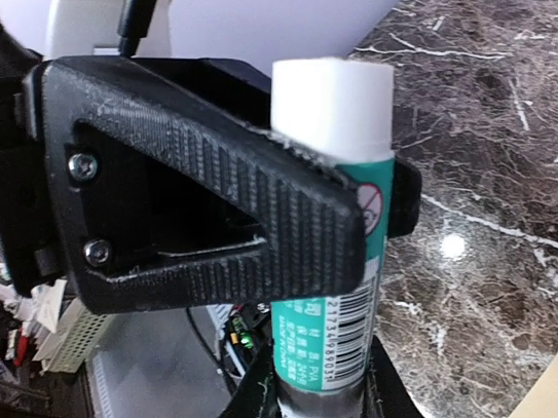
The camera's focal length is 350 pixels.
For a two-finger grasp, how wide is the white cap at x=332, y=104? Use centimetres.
2.0 centimetres
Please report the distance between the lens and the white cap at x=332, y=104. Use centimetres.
5.4 centimetres
